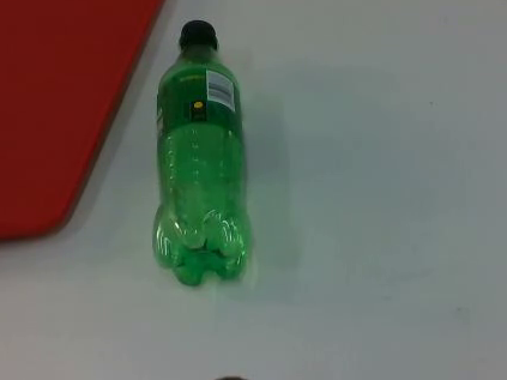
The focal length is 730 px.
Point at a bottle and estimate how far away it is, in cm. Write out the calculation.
Location: (201, 234)
Endpoints: (157, 152), (243, 152)
Size in pixels = 243 − 157 = 86 px
Real size ≈ 5.8 cm
Distance = focal length × real size ÷ size in pixels = 730 × 5.8 ÷ 86 = 49.2 cm
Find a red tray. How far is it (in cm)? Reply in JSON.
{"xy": [28, 22], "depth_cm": 67.3}
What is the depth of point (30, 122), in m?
0.584
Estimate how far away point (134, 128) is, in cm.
57.8
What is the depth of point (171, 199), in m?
0.475
